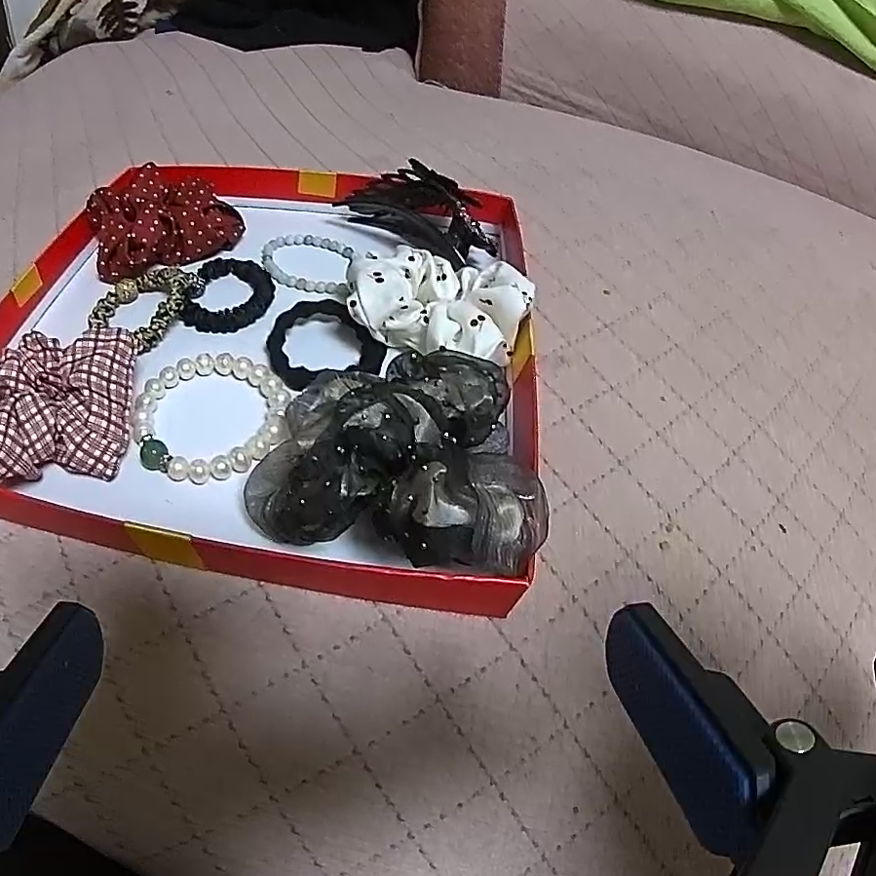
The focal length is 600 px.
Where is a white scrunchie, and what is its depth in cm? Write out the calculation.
Position in the image: (411, 299)
Opposite edges: (352, 290), (524, 316)
Apparent size = √((524 − 352)² + (316 − 290)²) = 174 px
Physical size ≈ 7.9 cm
Depth = focal length × physical size ÷ apparent size = 600 × 7.9 ÷ 174 = 27.2 cm
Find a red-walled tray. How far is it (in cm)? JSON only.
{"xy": [260, 558], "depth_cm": 20.0}
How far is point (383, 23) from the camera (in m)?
0.622
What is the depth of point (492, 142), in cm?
47.9
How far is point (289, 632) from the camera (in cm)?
20.5
